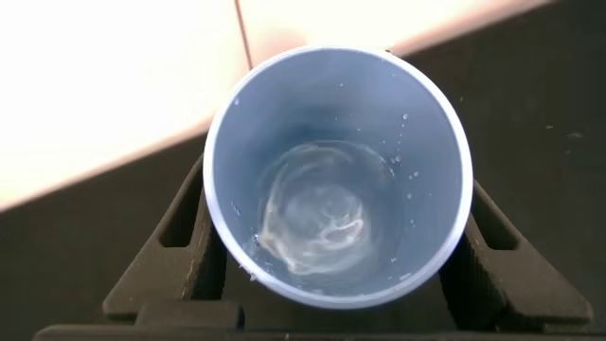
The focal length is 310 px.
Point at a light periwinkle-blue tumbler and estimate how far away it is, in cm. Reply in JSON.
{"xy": [339, 176], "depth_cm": 13.1}
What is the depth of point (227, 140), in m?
0.09
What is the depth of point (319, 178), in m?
0.13
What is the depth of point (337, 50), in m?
0.09
